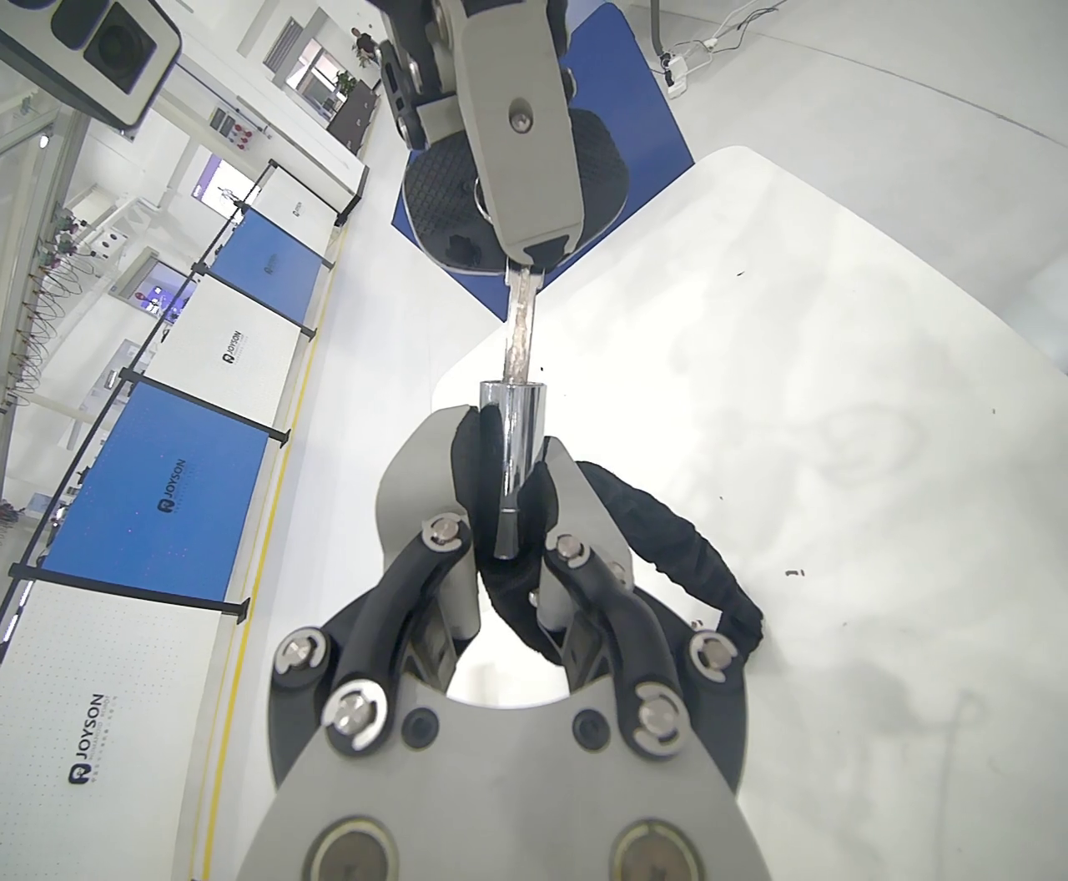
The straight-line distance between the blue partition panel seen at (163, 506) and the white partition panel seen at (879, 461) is 3.647 metres.
